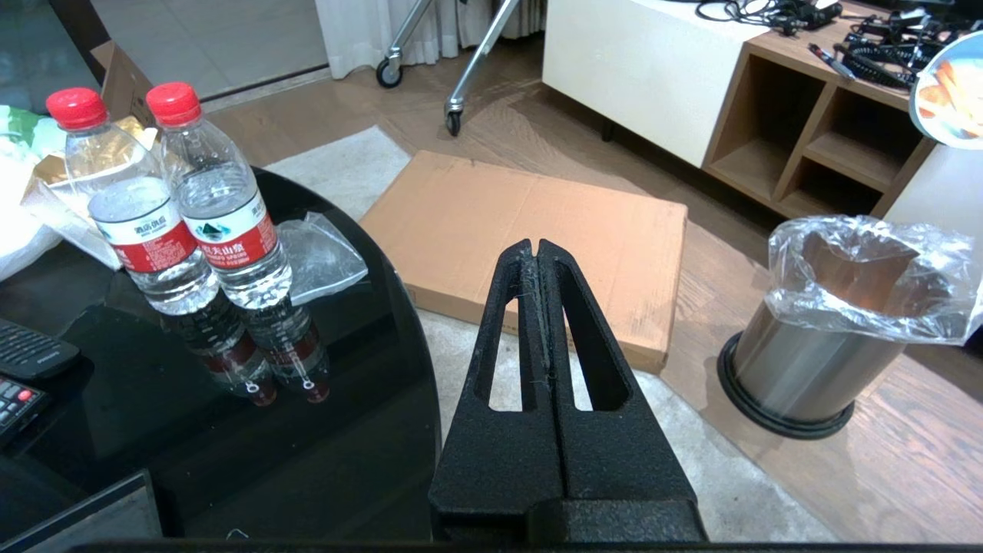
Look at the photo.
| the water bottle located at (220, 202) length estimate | 203 mm |
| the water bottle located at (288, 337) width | 47 mm |
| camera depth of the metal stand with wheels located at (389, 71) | 1873 mm |
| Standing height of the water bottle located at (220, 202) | 210 mm |
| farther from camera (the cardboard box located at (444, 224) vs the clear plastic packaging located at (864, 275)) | The cardboard box |
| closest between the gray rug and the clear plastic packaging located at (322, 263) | The clear plastic packaging |
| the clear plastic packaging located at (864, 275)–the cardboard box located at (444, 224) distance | 795 mm |
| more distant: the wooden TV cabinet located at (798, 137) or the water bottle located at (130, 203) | The wooden TV cabinet |
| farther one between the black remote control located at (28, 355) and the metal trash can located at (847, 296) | The metal trash can |
